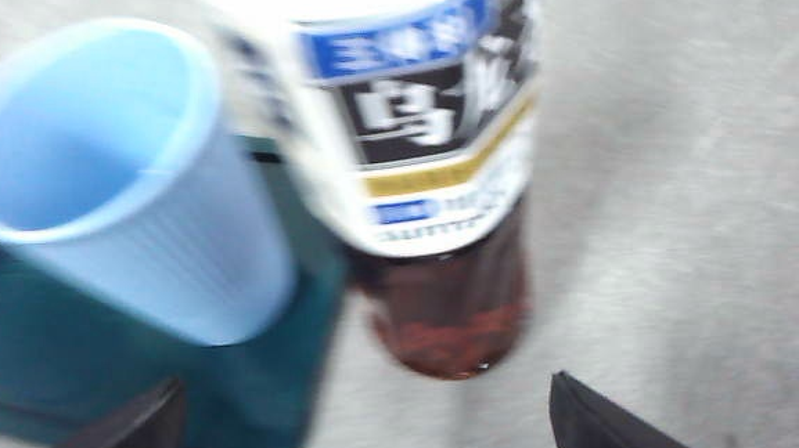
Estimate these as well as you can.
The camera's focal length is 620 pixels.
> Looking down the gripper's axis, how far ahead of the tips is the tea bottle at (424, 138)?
0.016 meters
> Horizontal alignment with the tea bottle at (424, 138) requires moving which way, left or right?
Right
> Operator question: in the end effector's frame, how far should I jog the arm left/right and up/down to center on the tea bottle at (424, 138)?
Right by 0.010 meters and up by 0.048 meters
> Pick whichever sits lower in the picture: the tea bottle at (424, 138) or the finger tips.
The finger tips
